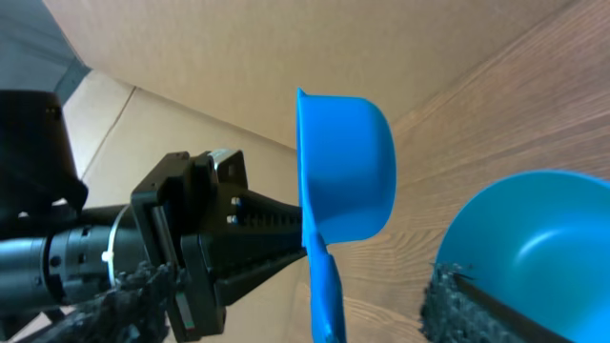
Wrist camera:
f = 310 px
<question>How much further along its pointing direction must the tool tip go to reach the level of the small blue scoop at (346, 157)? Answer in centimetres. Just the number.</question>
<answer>5.8</answer>
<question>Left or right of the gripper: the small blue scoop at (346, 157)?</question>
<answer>right</answer>
